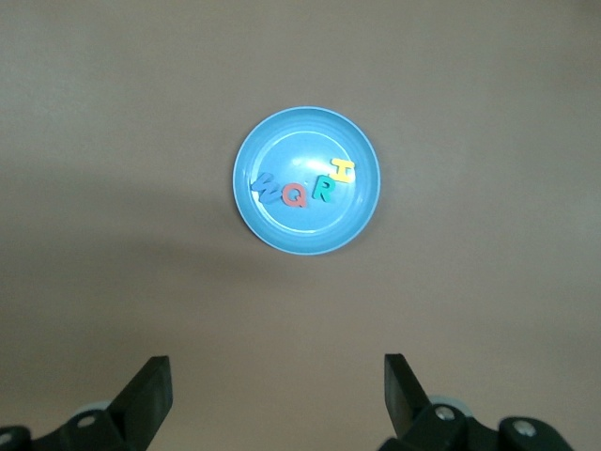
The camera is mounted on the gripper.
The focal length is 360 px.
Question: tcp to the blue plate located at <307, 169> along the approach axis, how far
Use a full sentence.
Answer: Ignoring sideways offset, the blue plate located at <307, 169> is ahead of the fingertips along the gripper's pointing direction by 35.5 centimeters.

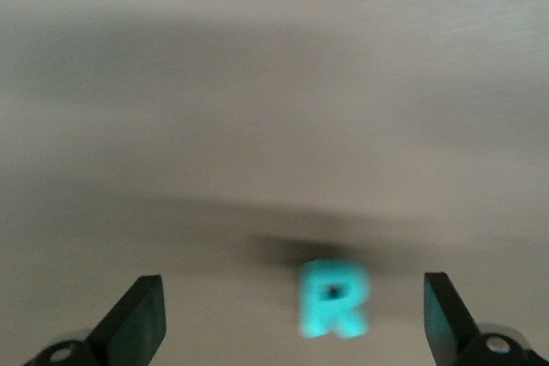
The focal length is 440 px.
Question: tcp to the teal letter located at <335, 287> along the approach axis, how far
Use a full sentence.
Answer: Ignoring sideways offset, the teal letter located at <335, 287> is ahead of the fingertips along the gripper's pointing direction by 3.0 centimeters.

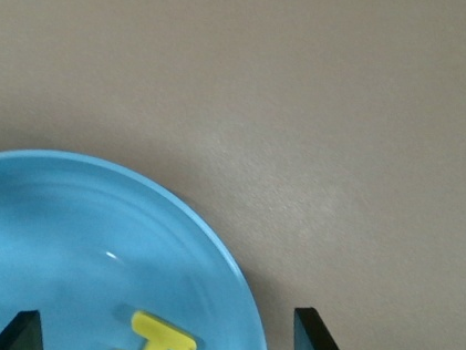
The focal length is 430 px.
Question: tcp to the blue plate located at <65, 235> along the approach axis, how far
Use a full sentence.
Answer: Ignoring sideways offset, the blue plate located at <65, 235> is ahead of the fingertips along the gripper's pointing direction by 3.9 centimeters.

